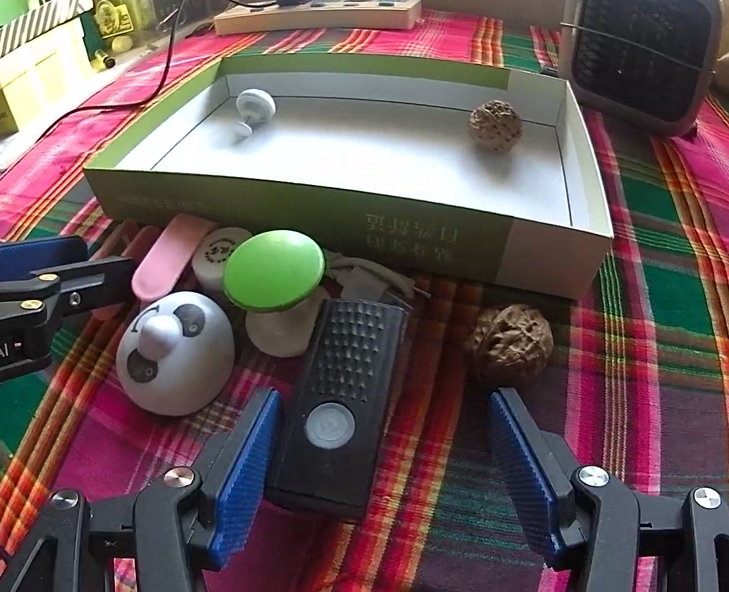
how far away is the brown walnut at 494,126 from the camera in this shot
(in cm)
19.3 cm.

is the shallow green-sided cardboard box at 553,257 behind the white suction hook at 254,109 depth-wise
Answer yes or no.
No.

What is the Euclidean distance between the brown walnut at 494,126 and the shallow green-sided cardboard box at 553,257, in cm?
9.4 cm.

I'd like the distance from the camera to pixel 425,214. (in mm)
136 mm.

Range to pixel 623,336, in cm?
13.8 cm.

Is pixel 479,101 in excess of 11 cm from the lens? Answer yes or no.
Yes.

